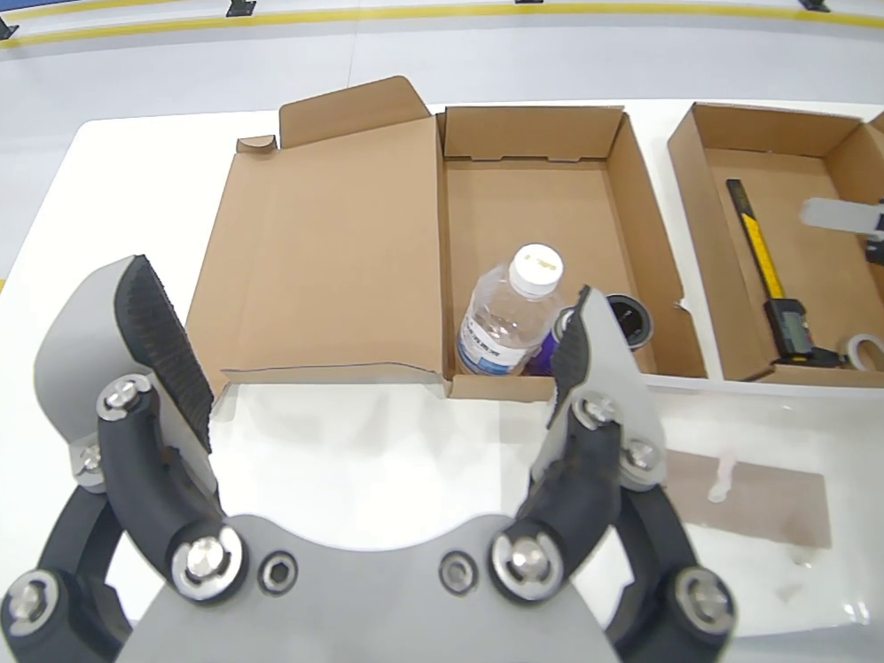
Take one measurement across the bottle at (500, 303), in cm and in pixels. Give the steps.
Physical size ~ 5.9 cm
Edge pixels: (475, 288), (547, 332)
Size in pixels = sqrt((547 - 475)**2 + (332 - 288)**2) = 84 px
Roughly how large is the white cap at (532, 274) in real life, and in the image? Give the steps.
Physical size ~ 3.4 cm
Edge pixels: (523, 295), (547, 246)
Size in pixels = sqrt((547 - 523)**2 + (295 - 246)**2) = 55 px
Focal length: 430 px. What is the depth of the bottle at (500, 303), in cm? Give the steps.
Depth = focal length * physical size / size in pixels = 430 * 5.9 / 84 = 30.2 cm
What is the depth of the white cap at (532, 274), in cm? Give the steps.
Depth = focal length * physical size / size in pixels = 430 * 3.4 / 55 = 26.6 cm
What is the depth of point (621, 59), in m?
1.82
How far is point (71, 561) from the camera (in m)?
0.07
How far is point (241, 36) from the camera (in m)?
2.09
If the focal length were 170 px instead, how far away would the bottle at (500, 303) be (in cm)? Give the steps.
Depth = focal length * physical size / size in pixels = 170 * 5.9 / 84 = 11.9 cm
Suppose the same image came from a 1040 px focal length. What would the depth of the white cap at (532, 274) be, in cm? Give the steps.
Depth = focal length * physical size / size in pixels = 1040 * 3.4 / 55 = 64.3 cm
